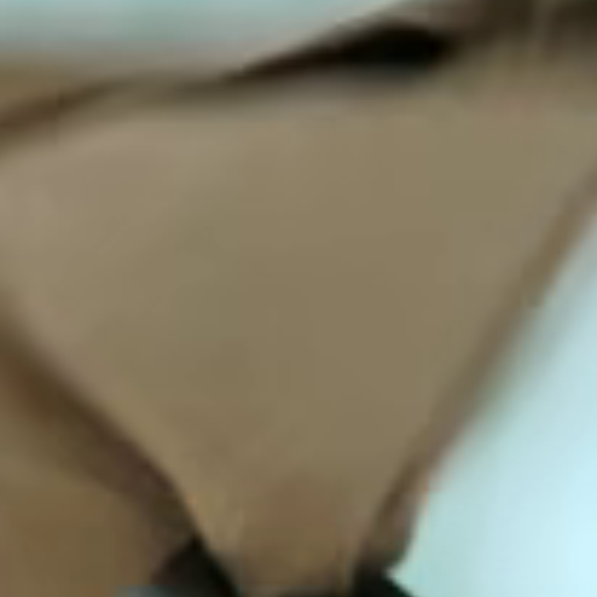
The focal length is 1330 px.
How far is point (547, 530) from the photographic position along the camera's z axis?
0.458 meters

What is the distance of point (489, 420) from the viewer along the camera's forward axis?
0.469 metres

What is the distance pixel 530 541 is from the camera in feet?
1.509

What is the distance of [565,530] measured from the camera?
456 mm

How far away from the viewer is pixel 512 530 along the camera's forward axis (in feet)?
1.518

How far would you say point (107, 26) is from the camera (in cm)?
52.6
